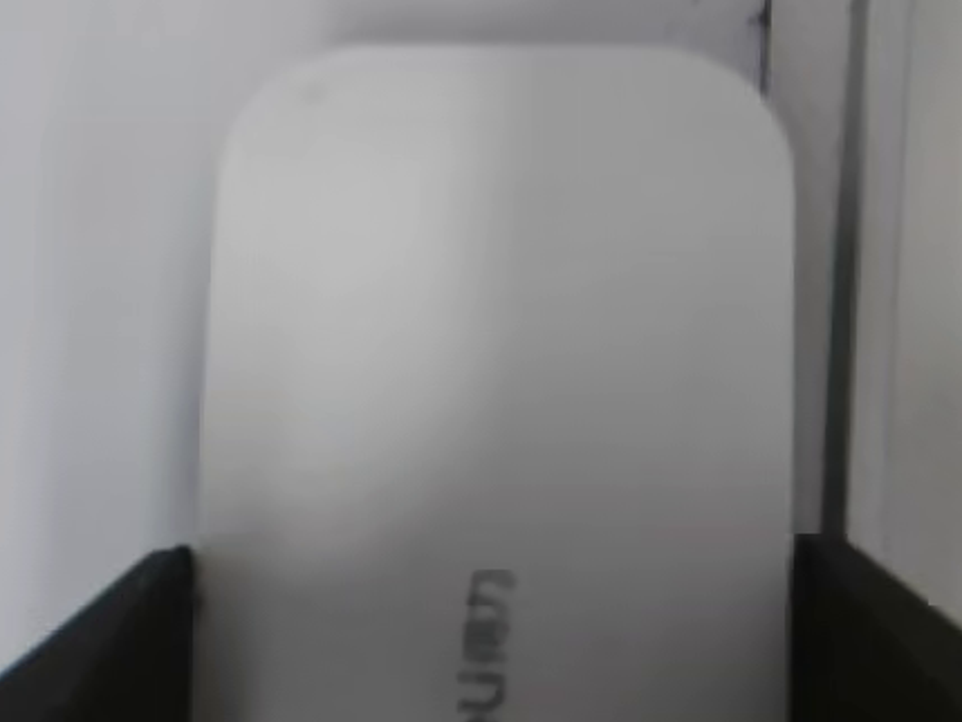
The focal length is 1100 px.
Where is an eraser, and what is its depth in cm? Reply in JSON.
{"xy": [501, 404], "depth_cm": 11.0}
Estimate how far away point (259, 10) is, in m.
0.151
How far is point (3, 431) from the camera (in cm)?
15.1
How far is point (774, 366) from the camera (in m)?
0.111
